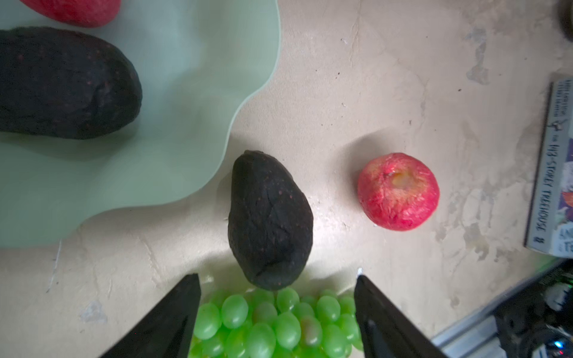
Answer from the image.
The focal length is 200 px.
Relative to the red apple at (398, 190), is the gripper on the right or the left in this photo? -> left
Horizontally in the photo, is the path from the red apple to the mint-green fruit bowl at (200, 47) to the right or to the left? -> left
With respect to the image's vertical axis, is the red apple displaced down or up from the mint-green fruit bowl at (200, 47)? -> down
